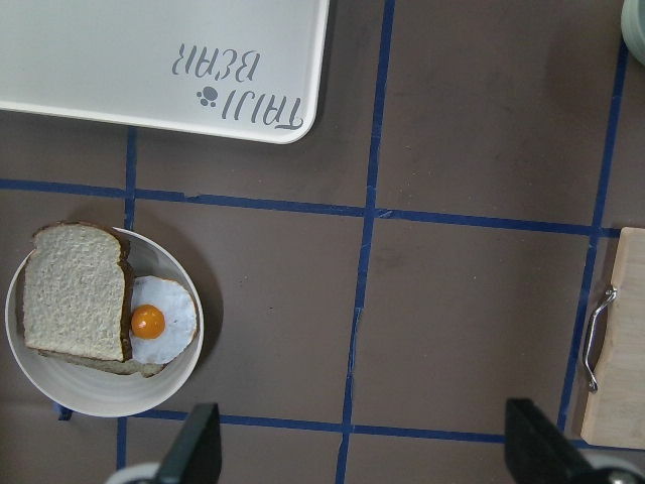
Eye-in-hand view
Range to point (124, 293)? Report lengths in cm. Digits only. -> 44.5
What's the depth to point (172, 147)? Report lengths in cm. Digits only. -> 47.0
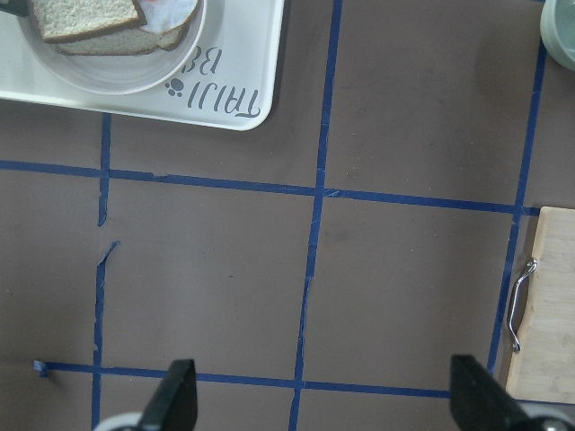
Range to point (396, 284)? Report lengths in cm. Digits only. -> 49.9
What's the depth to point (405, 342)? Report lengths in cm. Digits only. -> 51.0
